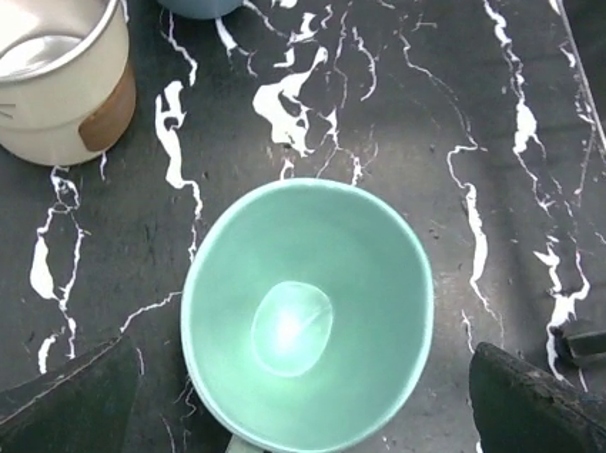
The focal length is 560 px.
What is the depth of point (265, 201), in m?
0.198
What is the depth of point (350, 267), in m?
0.228
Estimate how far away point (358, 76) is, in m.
0.277
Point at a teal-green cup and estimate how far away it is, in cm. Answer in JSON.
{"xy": [307, 297], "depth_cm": 24.6}
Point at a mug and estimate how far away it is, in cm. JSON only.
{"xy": [12, 23], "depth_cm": 23.2}
